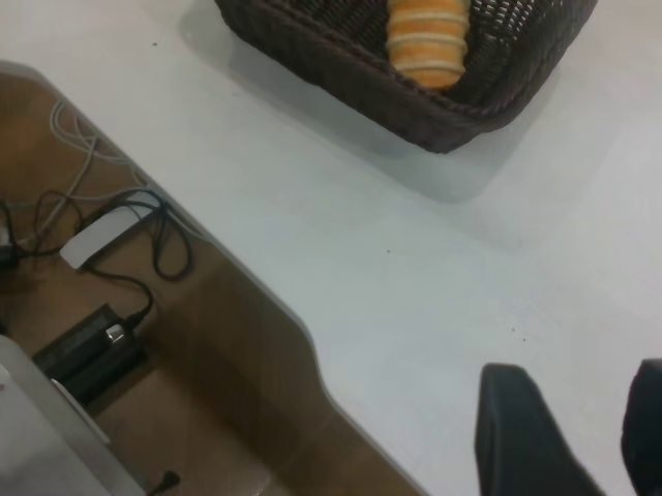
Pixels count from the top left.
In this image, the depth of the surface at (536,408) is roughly 10.4 centimeters.
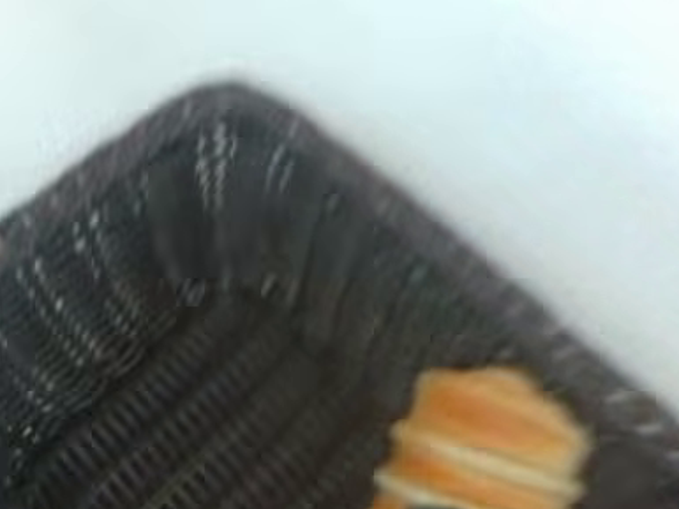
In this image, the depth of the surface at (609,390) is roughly 33.6 centimeters.
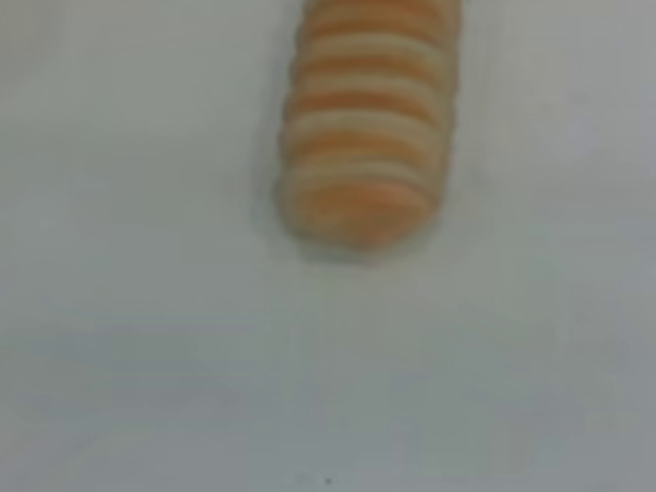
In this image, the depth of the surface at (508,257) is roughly 49.5 centimeters.
